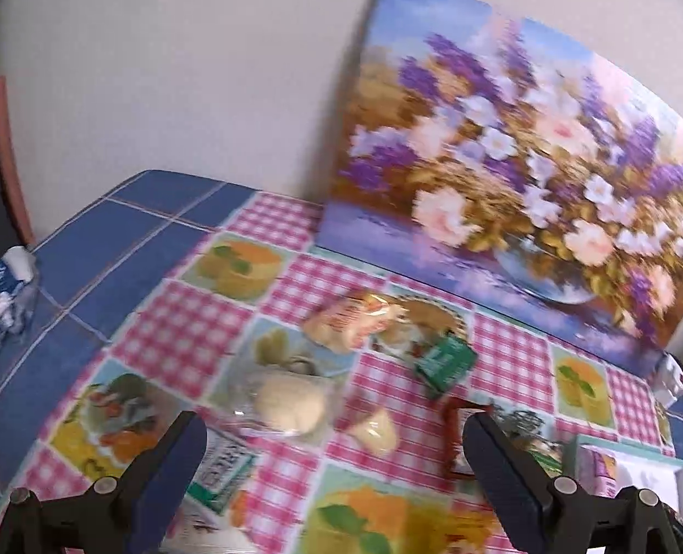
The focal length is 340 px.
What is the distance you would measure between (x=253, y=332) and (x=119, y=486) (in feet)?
0.951

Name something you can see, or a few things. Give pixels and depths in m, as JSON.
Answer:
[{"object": "green-and-white packet", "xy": [223, 466], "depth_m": 0.197}, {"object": "small cream wedge", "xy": [379, 430], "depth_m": 0.251}]

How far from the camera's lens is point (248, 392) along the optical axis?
0.874 feet

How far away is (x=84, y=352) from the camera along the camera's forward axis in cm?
28.4

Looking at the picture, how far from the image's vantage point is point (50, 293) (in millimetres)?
333

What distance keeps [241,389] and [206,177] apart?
46.8 cm

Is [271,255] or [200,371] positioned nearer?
[200,371]

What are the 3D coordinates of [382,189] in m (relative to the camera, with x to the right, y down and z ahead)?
(0.052, -0.113, 0.420)

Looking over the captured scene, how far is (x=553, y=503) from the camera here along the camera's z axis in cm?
5.7

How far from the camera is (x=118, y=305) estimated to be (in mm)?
342

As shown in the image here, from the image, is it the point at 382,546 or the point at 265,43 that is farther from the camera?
the point at 265,43

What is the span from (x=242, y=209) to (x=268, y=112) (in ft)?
0.558

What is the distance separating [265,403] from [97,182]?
81.1cm

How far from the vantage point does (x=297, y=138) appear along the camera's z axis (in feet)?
1.691

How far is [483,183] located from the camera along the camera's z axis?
38.0 cm

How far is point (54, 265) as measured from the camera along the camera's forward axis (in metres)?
0.372

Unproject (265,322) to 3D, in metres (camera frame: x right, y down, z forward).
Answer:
(-0.083, 0.049, 0.358)

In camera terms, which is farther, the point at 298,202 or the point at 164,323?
the point at 298,202
